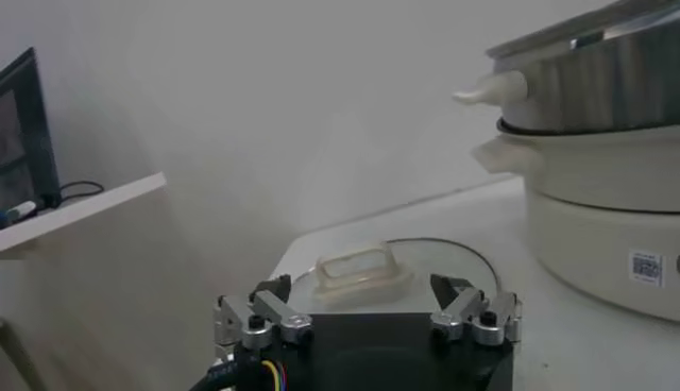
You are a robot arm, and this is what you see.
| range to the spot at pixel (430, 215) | 583 mm |
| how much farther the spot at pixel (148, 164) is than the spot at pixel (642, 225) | 495 mm |
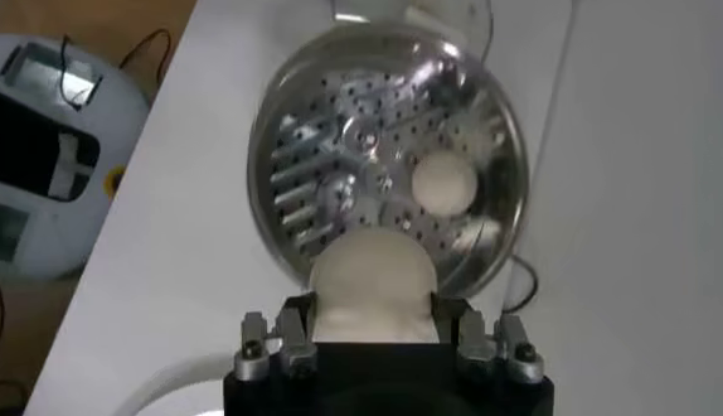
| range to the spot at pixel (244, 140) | 583 mm |
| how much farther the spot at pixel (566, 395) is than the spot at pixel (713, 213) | 86 mm |
